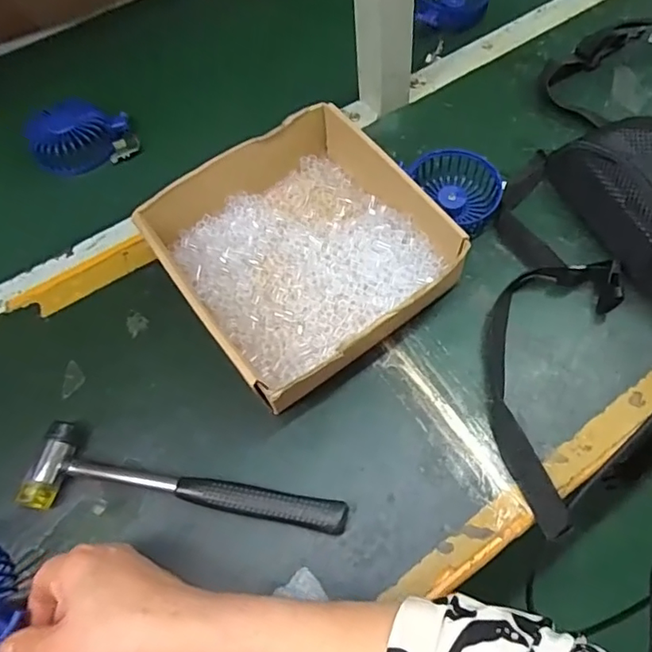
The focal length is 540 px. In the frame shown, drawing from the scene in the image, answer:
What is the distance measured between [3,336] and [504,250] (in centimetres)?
44.9

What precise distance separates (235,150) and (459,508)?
1.159ft

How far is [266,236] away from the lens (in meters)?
0.50

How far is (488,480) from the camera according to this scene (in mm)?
409

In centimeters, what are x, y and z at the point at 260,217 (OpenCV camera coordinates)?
(-5.9, -10.0, 50.7)

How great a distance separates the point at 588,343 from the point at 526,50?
0.36 meters

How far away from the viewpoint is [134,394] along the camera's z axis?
1.511 feet

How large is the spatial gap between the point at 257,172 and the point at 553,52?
368mm

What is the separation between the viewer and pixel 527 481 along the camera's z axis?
40.1cm

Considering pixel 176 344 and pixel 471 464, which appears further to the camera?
pixel 176 344

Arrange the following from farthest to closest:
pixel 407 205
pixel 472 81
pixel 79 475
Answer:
pixel 472 81, pixel 407 205, pixel 79 475

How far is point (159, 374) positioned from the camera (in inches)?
18.31

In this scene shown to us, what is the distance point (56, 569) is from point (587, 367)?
1.348ft

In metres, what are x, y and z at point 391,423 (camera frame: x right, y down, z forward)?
(0.054, 0.079, 0.437)

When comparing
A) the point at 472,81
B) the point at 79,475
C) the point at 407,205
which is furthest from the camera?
the point at 472,81

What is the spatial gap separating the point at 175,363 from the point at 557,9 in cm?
59.1

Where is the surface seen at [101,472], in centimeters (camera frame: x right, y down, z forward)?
(-16.8, 11.0, 42.7)

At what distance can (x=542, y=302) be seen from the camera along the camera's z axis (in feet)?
1.53

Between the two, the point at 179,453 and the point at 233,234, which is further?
the point at 233,234

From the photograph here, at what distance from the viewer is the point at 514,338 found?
457 millimetres

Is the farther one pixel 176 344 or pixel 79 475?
pixel 176 344

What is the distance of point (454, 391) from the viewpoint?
444mm

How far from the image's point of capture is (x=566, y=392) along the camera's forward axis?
43.6 centimetres
